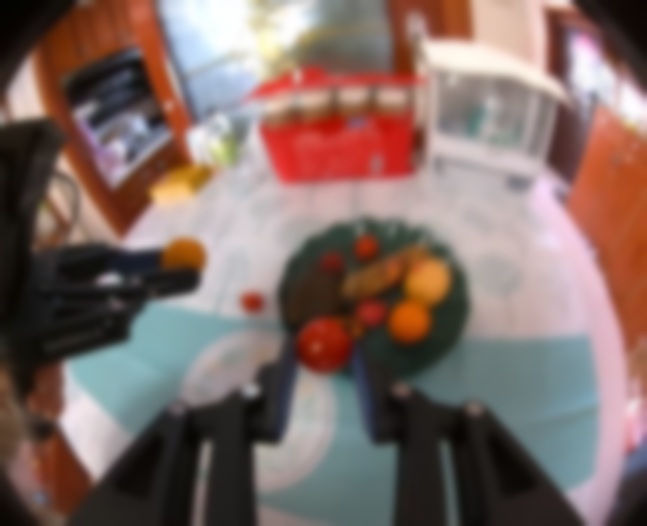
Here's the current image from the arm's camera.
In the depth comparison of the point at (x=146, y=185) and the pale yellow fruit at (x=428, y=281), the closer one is the pale yellow fruit at (x=428, y=281).
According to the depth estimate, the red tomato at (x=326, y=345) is 110 mm from the camera.
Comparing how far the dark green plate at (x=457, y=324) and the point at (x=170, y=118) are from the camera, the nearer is the dark green plate at (x=457, y=324).
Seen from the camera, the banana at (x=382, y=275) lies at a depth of 275 mm.
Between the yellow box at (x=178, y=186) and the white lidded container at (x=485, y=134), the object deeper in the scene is the yellow box.
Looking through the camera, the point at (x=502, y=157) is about 320 mm away.
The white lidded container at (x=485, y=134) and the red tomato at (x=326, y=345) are 461 mm apart.
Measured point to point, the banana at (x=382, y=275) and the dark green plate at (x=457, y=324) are 104 mm apart.
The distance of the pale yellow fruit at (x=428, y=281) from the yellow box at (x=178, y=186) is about 638 mm.
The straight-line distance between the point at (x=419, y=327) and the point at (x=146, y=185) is 1694 mm.
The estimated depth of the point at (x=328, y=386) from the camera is 254 mm.
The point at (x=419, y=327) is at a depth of 242 mm.
